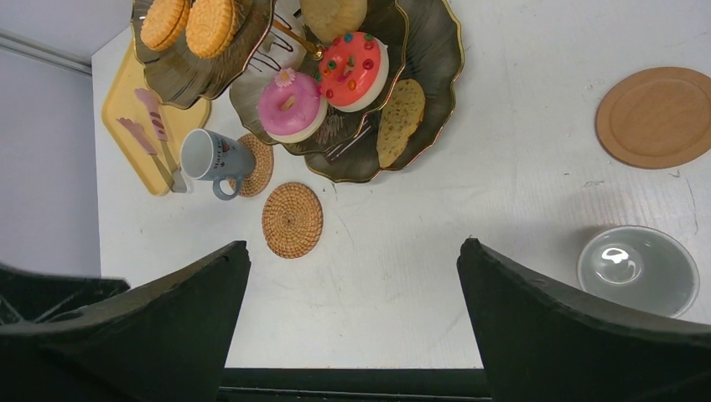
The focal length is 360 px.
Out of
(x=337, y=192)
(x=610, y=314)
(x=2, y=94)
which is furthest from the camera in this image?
(x=2, y=94)

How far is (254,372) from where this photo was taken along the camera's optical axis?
53.9 centimetres

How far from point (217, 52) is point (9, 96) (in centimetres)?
77.5

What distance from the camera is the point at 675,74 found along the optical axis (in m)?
0.31

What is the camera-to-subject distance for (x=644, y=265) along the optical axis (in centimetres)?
30.2

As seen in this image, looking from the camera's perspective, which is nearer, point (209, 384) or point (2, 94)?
point (209, 384)

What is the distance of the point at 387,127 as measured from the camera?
0.41 m

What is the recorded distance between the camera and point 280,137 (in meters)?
0.34

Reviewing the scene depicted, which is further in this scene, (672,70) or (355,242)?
(355,242)

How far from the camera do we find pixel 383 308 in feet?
1.43

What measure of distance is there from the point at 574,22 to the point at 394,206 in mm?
263

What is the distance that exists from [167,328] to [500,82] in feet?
1.29

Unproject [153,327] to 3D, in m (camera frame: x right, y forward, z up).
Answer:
(-0.045, 0.080, -0.028)

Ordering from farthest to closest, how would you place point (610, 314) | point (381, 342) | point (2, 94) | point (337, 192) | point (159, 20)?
point (2, 94), point (337, 192), point (381, 342), point (159, 20), point (610, 314)

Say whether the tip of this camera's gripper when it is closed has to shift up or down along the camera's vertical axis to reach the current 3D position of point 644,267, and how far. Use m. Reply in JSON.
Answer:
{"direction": "down", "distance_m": 0.036}

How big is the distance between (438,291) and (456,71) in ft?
0.78

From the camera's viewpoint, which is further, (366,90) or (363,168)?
(363,168)

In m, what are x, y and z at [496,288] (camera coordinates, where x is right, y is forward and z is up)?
(0.042, 0.109, -0.026)

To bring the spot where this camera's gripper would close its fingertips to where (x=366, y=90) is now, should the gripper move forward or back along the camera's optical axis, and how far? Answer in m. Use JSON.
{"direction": "forward", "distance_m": 0.148}

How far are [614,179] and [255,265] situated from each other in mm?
460

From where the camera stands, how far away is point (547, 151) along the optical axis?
35.9 centimetres

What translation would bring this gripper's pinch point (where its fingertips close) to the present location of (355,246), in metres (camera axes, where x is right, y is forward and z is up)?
(0.001, 0.312, -0.036)

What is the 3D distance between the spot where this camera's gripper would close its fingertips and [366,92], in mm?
186

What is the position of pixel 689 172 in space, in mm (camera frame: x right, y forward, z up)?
(282, 304, 27)

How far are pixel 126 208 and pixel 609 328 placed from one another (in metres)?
0.84

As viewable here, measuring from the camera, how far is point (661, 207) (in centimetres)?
31.2

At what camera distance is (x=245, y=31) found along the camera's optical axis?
9.19 inches
